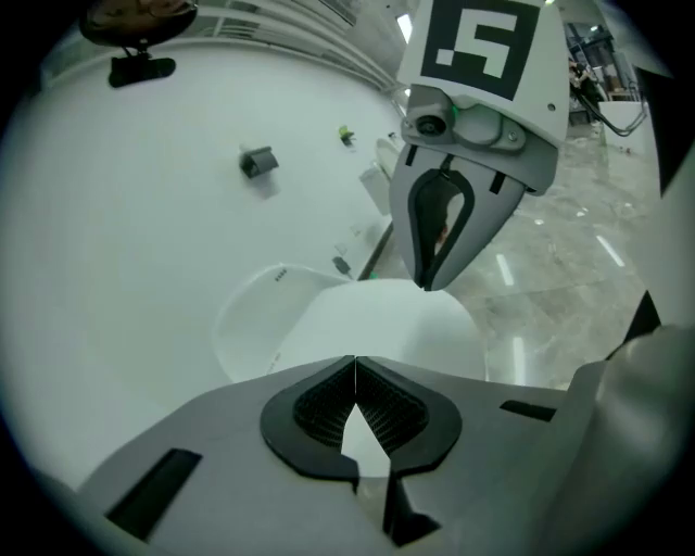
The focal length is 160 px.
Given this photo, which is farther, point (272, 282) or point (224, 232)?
point (224, 232)

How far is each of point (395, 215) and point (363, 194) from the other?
152.2 cm

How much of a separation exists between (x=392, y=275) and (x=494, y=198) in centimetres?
111.9

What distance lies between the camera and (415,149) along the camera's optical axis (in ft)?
0.333

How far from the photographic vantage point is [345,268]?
2.905 ft

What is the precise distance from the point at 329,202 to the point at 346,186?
321 mm

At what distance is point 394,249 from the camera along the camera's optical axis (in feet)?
4.715

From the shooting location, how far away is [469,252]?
98 mm

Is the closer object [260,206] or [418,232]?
[418,232]

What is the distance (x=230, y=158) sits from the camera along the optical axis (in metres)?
0.639

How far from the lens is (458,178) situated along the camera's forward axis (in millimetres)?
88

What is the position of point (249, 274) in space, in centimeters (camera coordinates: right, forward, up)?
(-47.8, 69.4, 0.8)

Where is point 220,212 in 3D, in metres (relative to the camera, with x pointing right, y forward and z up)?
(-0.604, 0.614, 0.294)

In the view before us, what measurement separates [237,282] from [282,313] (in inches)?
15.00

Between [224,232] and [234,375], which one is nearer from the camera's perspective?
[234,375]

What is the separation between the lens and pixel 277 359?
1.174 feet

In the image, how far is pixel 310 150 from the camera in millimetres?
1057
